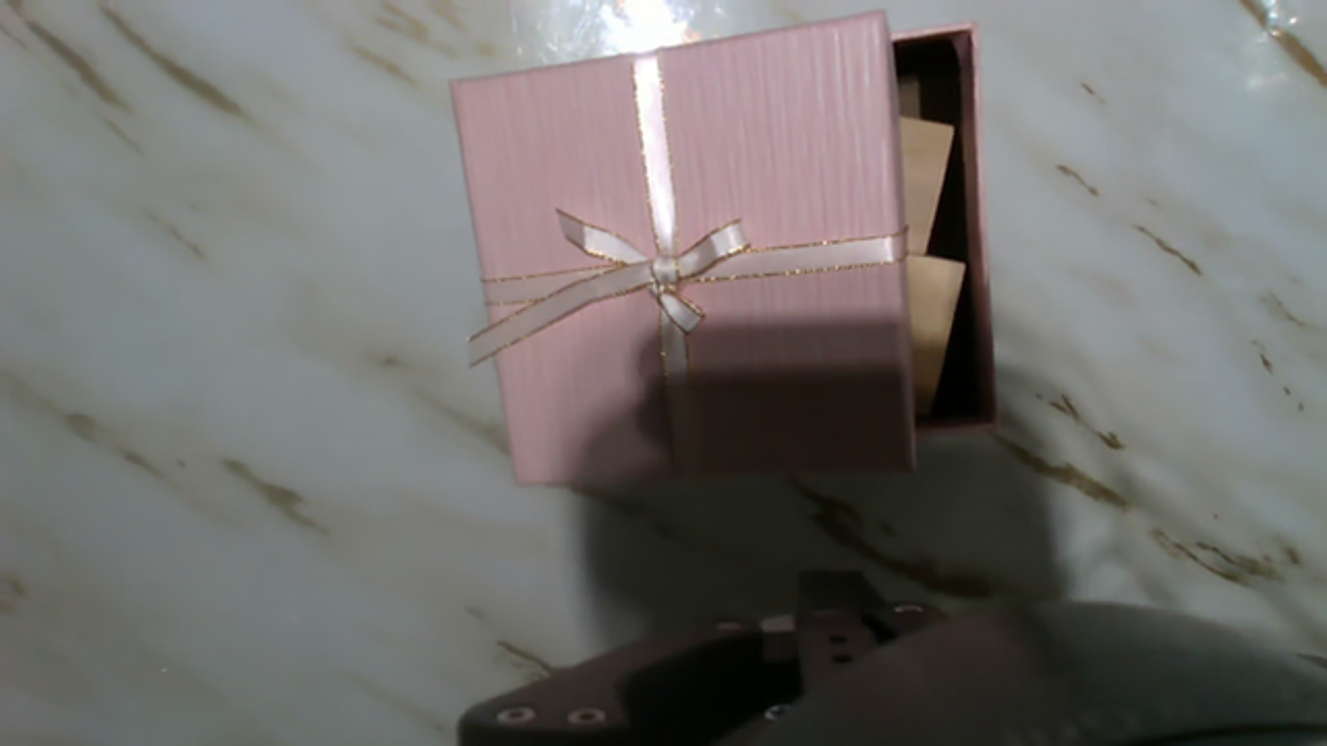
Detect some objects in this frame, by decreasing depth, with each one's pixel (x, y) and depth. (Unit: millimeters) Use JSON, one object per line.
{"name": "beige wooden block", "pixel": [909, 88], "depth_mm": 394}
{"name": "beige wooden block", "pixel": [925, 146], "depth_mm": 352}
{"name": "beige wooden block", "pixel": [934, 282], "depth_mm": 351}
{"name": "pink gift box", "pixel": [689, 255], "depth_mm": 317}

